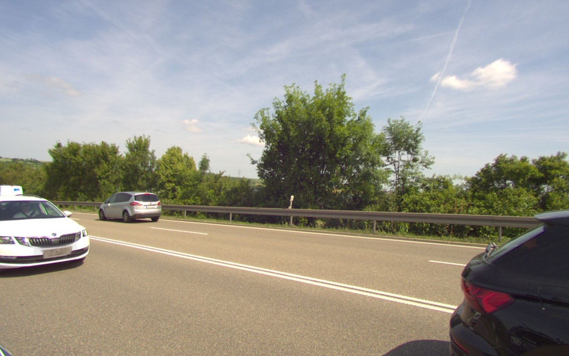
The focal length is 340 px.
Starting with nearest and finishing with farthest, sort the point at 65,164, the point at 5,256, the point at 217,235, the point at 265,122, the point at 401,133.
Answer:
the point at 5,256
the point at 217,235
the point at 401,133
the point at 265,122
the point at 65,164

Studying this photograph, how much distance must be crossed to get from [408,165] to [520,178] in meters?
4.07

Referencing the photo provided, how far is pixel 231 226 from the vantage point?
1674 cm

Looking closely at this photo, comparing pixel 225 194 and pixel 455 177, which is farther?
pixel 225 194

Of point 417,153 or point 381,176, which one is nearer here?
point 417,153

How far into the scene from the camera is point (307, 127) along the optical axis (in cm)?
1751

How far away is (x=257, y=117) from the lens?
1886 centimetres

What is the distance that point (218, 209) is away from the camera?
18262 mm

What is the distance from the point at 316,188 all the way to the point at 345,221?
2.76 meters

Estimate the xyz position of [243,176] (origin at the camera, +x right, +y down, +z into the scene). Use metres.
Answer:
(-2.68, -0.05, 22.61)

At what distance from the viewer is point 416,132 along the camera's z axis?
14.7 m

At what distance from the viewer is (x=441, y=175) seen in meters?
14.7

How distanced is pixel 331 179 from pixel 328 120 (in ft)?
8.99

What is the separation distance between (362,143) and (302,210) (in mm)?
4525

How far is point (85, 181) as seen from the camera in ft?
120

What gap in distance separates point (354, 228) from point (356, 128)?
452 centimetres

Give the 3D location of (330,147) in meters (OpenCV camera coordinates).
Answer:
(2.15, -1.37, 16.19)

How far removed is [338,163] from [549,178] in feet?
27.2

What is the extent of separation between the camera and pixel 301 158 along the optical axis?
58.6 feet

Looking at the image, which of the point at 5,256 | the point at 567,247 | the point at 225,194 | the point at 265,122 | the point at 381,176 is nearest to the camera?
the point at 567,247

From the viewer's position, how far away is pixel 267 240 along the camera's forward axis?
11113mm

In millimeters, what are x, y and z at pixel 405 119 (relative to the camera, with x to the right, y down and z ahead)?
(5184, -2429, 15012)

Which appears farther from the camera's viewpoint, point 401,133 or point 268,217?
point 268,217
